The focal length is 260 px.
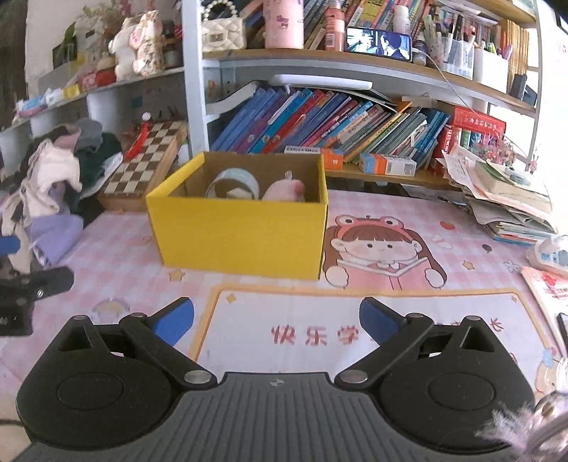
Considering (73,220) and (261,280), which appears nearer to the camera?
(261,280)

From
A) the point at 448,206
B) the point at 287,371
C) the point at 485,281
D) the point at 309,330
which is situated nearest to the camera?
the point at 287,371

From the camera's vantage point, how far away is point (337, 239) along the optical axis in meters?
0.442

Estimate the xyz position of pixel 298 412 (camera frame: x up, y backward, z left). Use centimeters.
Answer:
(-3.3, -4.2, -0.5)

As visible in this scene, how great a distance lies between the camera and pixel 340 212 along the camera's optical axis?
0.520m

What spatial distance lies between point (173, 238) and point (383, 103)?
55.9 cm

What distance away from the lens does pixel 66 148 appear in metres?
0.490

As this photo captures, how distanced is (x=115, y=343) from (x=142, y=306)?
0.906ft

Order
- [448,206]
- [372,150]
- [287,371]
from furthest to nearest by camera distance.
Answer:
[372,150] > [448,206] > [287,371]

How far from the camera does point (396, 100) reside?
0.611 m

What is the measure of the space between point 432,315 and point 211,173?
45.7 cm

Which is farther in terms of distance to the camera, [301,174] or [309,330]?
[301,174]

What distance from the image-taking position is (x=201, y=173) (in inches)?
19.35

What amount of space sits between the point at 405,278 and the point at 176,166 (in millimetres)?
633

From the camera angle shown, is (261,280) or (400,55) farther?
(400,55)

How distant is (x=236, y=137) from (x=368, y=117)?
34.8cm

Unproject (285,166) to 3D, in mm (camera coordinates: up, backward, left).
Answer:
(131, -481, -21)

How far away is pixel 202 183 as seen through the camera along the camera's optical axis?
19.70 inches

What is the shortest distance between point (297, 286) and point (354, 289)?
0.077 m

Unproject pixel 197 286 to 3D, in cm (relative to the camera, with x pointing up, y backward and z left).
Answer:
(-6.9, -35.0, 10.5)

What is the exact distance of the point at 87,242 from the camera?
0.435 meters

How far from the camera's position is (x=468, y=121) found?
0.549 meters

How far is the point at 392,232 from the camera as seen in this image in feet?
1.504
